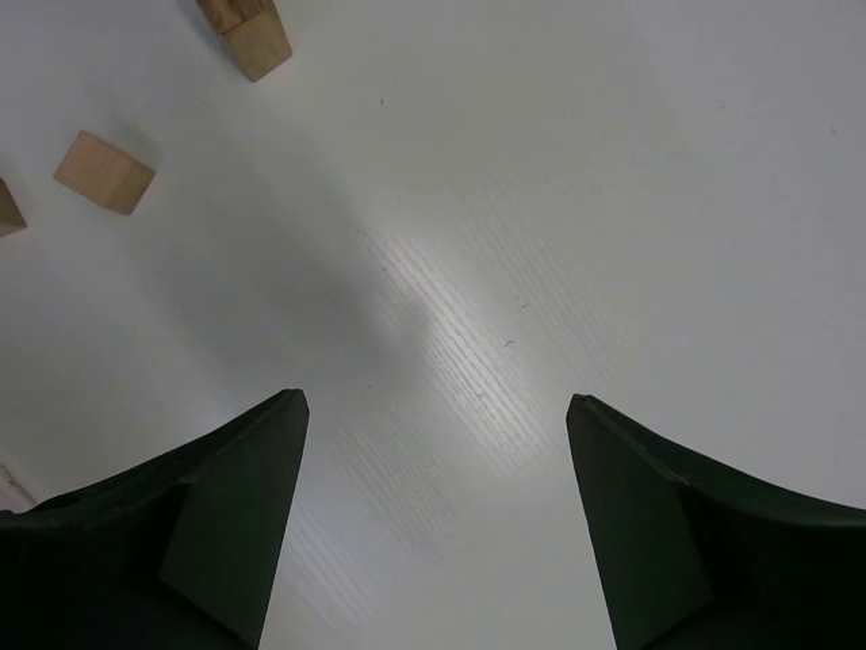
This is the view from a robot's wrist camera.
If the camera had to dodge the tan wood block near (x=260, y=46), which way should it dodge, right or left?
right
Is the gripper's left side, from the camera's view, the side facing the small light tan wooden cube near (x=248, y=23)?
yes
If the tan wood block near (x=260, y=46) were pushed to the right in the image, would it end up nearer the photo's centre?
yes
